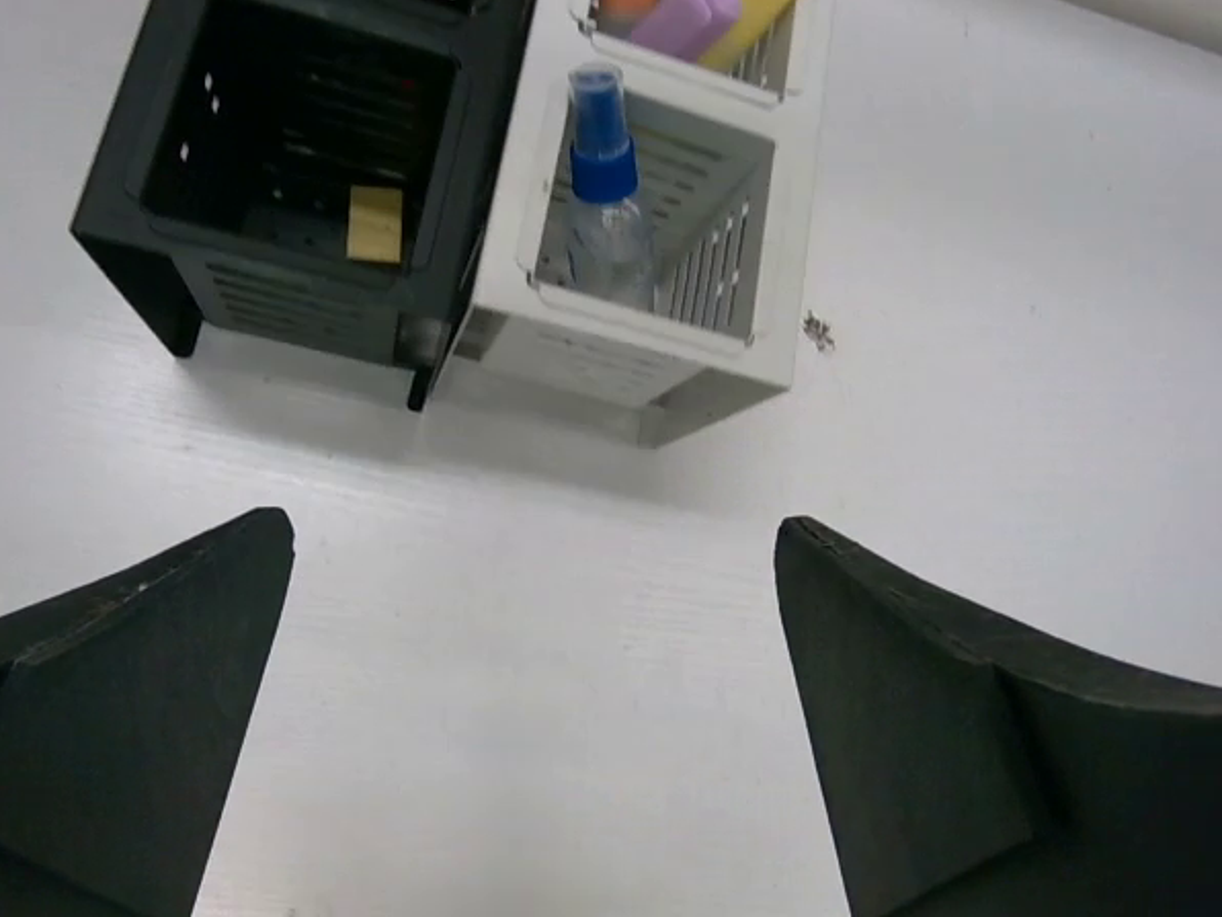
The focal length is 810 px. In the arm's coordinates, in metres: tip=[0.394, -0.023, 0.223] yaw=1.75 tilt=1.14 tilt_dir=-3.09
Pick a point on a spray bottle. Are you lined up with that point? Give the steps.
Spray bottle: pixel (601, 175)
Where the gripper would land if lowered straight down: (420, 587)
Error right in the image: about 0.041 m
Error up in the image: about 0.128 m
Image right, in the arm's axes = (cos(yaw), sin(yaw)) = (cos(1.75), sin(1.75)) = (-0.178, 0.984)
Image up, in the arm's axes = (-sin(yaw), cos(yaw)) = (-0.984, -0.178)
Move = error right * image right + error up * image up = 0.041 * (-0.178, 0.984) + 0.128 * (-0.984, -0.178) = (-0.133, 0.018) m
Goal = tip + move = (0.394, -0.023) + (-0.133, 0.018) = (0.261, -0.005) m
Length of the move = sqrt((-0.133)^2 + 0.018^2) = 0.134 m
Lined up (within 0.02 m)? 0.134 >= 0.02, so no
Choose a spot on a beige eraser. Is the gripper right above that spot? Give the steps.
Beige eraser: pixel (376, 224)
Where the gripper would land if lowered straight down: (420, 587)
Error right in the image: about -0.029 m
Error up in the image: about 0.144 m
Image right, in the arm's axes = (cos(yaw), sin(yaw)) = (cos(1.75), sin(1.75)) = (-0.178, 0.984)
Image up, in the arm's axes = (-sin(yaw), cos(yaw)) = (-0.984, -0.178)
Move = error right * image right + error up * image up = -0.029 * (-0.178, 0.984) + 0.144 * (-0.984, -0.178) = (-0.137, -0.054) m
Goal = tip + move = (0.394, -0.023) + (-0.137, -0.054) = (0.257, -0.077) m
Length of the move = sqrt((-0.137)^2 + (-0.054)^2) = 0.147 m
Lined up (within 0.02 m)? 0.147 >= 0.02, so no
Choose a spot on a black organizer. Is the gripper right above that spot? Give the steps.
Black organizer: pixel (300, 158)
Where the gripper would land if lowered straight down: (420, 587)
Error right in the image: about -0.061 m
Error up in the image: about 0.164 m
Image right, in the arm's axes = (cos(yaw), sin(yaw)) = (cos(1.75), sin(1.75)) = (-0.178, 0.984)
Image up, in the arm's axes = (-sin(yaw), cos(yaw)) = (-0.984, -0.178)
Move = error right * image right + error up * image up = -0.061 * (-0.178, 0.984) + 0.164 * (-0.984, -0.178) = (-0.151, -0.089) m
Goal = tip + move = (0.394, -0.023) + (-0.151, -0.089) = (0.243, -0.112) m
Length of the move = sqrt((-0.151)^2 + (-0.089)^2) = 0.175 m
Lined up (within 0.02 m)? 0.175 >= 0.02, so no
